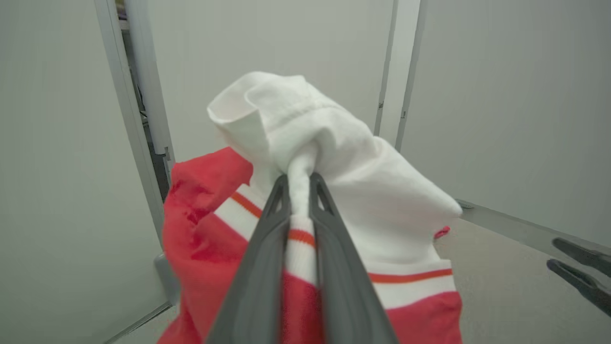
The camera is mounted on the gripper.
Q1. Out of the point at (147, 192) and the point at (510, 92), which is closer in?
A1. the point at (147, 192)

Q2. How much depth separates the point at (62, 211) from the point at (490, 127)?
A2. 39.7 centimetres

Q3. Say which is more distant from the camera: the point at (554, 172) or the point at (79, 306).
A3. the point at (554, 172)

